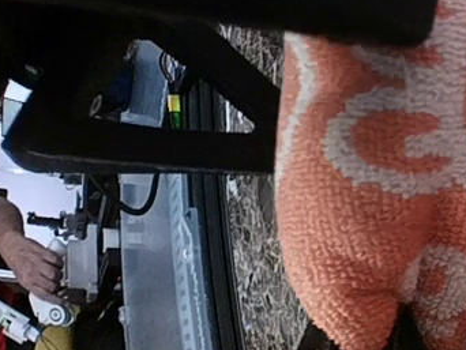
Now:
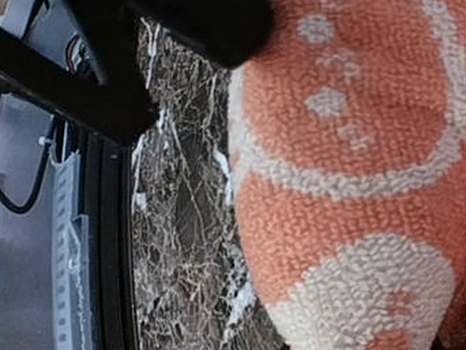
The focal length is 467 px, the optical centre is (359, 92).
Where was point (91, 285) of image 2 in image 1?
[203, 270]
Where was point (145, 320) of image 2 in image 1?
[244, 295]
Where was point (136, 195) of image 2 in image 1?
[229, 183]
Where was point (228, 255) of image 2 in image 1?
hidden
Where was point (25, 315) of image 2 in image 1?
[157, 308]
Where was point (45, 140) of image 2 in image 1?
hidden
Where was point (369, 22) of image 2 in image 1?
out of view
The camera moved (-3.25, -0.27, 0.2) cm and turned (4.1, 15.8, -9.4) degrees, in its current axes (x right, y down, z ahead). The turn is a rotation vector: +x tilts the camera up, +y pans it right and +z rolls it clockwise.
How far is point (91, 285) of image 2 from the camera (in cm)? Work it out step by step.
In image 1: (203, 270)
Lens distortion: too large to triangulate
Depth by eye ~ 22.3 cm
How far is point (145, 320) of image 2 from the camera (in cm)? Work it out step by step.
In image 1: (244, 295)
Lens distortion: too large to triangulate
Depth by eye ~ 18.1 cm
